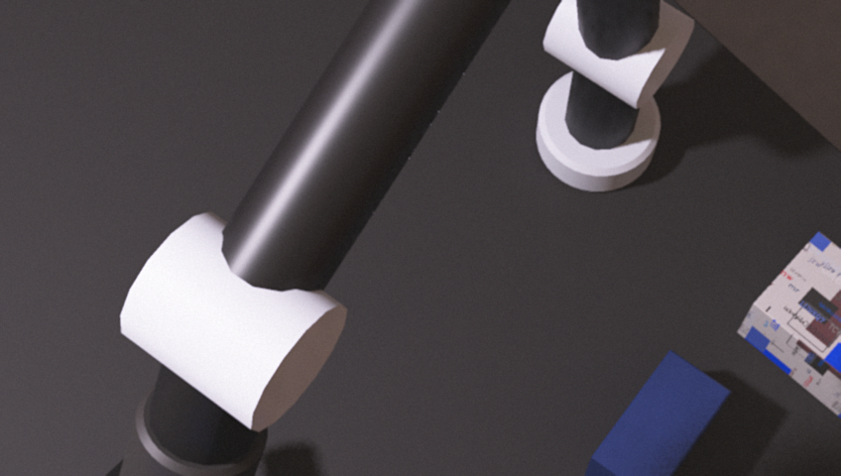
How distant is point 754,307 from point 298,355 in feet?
1.542

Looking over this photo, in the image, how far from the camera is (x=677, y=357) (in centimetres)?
102.1

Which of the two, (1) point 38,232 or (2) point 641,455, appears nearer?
(2) point 641,455

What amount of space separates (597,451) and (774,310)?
15.0 cm

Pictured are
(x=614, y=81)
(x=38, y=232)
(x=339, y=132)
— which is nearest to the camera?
(x=339, y=132)

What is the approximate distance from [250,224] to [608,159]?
49.4 centimetres

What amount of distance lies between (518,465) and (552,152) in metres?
0.219

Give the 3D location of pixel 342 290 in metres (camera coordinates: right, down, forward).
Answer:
(-0.054, 0.036, 1.100)

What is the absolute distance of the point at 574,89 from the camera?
1.051m

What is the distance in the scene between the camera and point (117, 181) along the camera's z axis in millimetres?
1132

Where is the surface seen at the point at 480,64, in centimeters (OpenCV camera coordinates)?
(4.4, -12.7, 116.5)

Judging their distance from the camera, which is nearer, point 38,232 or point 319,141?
point 319,141

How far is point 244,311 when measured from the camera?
64.0 centimetres

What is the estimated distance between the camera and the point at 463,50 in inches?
25.27

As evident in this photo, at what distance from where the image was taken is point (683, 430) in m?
1.003

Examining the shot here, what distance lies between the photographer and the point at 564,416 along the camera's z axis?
106.6cm

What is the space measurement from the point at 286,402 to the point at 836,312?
48.0 centimetres

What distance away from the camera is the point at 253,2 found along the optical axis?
1186mm

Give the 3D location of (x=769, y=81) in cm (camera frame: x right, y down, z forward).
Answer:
(48.5, -21.7, 220.5)

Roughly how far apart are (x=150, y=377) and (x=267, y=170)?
458 mm

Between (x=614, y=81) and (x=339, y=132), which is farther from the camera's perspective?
(x=614, y=81)

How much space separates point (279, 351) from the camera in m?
0.633

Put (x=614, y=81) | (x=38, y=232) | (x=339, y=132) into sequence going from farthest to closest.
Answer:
1. (x=38, y=232)
2. (x=614, y=81)
3. (x=339, y=132)
